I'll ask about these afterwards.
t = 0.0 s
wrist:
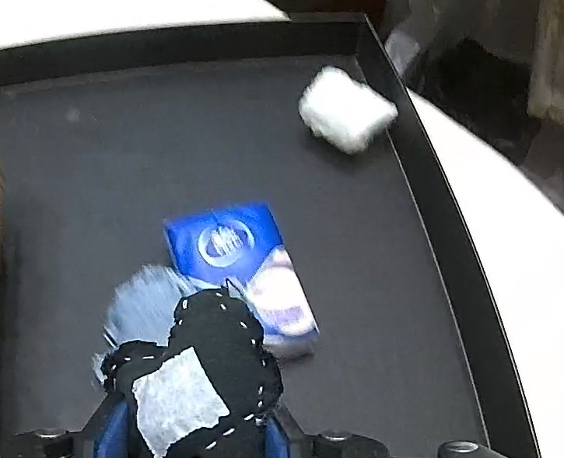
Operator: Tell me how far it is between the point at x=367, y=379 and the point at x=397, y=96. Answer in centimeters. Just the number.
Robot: 15.6
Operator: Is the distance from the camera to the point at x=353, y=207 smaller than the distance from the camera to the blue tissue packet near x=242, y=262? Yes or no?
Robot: No.
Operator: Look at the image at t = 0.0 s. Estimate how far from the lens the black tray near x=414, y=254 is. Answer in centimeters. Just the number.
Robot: 28.4
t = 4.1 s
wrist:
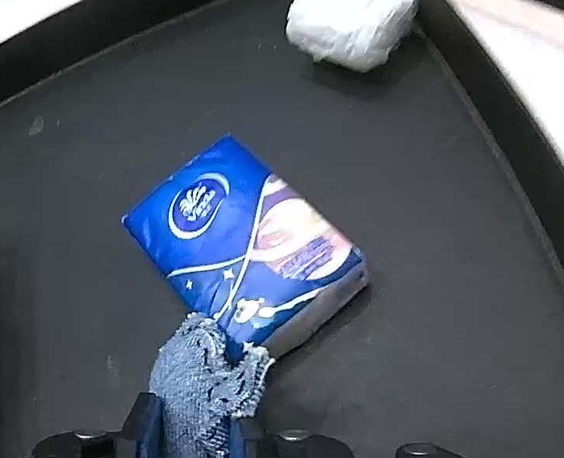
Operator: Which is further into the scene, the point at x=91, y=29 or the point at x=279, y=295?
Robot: point at x=91, y=29
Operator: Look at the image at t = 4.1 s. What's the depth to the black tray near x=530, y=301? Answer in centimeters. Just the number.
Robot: 16.6
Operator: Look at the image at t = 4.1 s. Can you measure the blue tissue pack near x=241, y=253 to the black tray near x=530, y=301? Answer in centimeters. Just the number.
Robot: 9.0
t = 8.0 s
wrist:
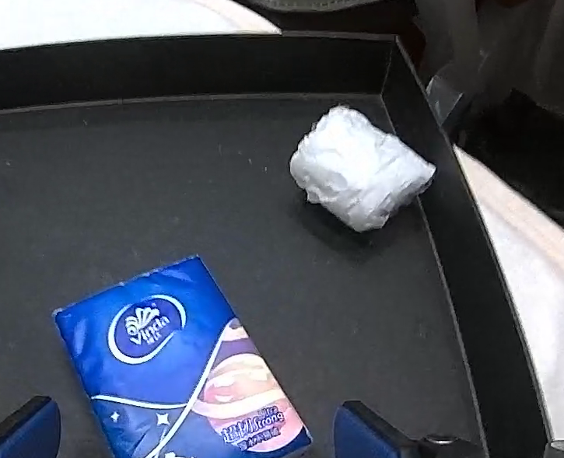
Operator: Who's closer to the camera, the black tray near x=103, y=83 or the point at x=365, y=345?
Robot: point at x=365, y=345
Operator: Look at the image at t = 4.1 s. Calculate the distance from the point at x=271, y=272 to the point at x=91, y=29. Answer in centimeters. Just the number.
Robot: 16.6
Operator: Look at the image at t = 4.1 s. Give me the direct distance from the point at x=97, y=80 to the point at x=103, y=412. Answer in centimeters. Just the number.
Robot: 15.8
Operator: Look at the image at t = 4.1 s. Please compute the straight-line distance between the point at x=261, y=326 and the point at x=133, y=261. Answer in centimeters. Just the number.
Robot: 6.8
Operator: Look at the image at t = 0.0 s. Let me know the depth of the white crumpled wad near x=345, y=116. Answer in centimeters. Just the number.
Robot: 29.5
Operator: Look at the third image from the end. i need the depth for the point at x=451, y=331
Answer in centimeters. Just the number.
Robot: 26.2
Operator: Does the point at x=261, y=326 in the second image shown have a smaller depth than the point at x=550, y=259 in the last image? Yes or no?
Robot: Yes.
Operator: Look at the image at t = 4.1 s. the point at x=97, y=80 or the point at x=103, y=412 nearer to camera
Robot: point at x=103, y=412
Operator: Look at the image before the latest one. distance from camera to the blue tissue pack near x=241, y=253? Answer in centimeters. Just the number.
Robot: 17.2
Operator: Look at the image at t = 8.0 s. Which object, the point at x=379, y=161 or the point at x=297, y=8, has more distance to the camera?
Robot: point at x=297, y=8
